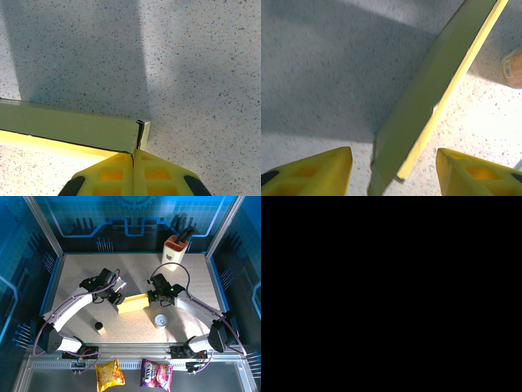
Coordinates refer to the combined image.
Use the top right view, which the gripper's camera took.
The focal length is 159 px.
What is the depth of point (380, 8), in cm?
27.0
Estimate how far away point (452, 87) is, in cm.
11.2
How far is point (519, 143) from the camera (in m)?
0.28
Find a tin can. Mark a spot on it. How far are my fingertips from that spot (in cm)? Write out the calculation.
Where the fingertips would meet: pixel (393, 156), depth ≈ 9.3 cm
Tin can: pixel (513, 73), depth ≈ 25.4 cm
Forward = object depth − fingertip depth = 25.4 − 9.3 = 16.1 cm
Right of the fingertips ≈ 19.7 cm
Down from the fingertips ≈ -7.3 cm
Total distance = √(forward² + right² + down²) = √(16.1² + 19.7² + (-7.3)²) = 26.5 cm
